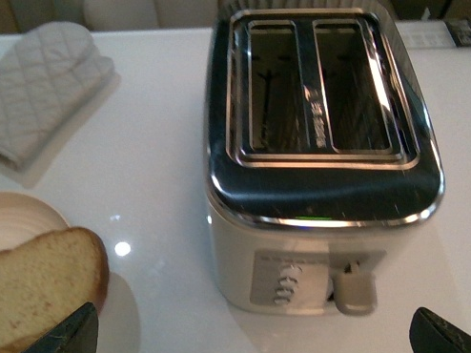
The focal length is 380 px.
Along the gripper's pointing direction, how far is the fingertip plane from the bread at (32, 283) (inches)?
8.1 inches
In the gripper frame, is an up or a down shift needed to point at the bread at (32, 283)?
down
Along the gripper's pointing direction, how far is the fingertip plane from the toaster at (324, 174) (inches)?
5.6 inches
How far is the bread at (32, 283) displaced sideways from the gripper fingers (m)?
0.185 metres to the left
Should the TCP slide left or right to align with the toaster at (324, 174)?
right
